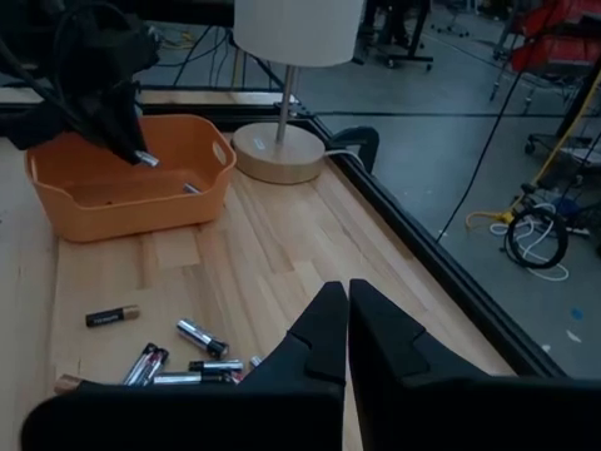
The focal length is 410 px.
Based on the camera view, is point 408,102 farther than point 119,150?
Yes

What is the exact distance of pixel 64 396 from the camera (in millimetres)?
35

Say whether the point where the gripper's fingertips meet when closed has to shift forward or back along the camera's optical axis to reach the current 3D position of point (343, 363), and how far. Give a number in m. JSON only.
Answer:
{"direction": "back", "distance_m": 0.044}

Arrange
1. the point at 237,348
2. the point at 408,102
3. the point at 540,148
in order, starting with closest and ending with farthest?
the point at 237,348 < the point at 540,148 < the point at 408,102

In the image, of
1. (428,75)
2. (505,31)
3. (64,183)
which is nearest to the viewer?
(64,183)

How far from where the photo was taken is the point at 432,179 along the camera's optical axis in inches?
98.95

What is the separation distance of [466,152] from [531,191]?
874mm

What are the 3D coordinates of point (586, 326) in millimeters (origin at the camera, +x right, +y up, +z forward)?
(1185, -418, 1678)

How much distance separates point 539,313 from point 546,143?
74.78 inches

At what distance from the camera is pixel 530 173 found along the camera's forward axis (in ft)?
9.258

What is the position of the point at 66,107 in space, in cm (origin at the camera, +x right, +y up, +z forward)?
(-20.6, 10.4, 35.3)

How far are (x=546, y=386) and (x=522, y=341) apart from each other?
416 mm

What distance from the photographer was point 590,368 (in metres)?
1.502

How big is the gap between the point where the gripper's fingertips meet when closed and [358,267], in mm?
360

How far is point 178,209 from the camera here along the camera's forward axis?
44.0 cm

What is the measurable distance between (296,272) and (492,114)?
3866mm

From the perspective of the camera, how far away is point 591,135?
119.79 inches

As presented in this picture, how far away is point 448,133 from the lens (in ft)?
10.451

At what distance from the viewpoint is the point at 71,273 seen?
0.385m

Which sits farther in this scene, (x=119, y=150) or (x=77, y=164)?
(x=77, y=164)

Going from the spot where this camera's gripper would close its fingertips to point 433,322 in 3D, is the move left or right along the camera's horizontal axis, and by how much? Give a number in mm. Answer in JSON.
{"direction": "right", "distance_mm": 126}

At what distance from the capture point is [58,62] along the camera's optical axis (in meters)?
0.347

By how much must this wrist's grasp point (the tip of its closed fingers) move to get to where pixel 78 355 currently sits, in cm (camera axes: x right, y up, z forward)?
(-18.7, -8.4, 21.0)

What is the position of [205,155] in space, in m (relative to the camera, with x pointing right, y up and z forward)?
(-0.123, 0.090, 0.528)

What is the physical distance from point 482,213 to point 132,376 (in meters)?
2.267

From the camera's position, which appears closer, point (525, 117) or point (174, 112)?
point (174, 112)

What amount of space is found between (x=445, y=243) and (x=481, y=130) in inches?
70.36
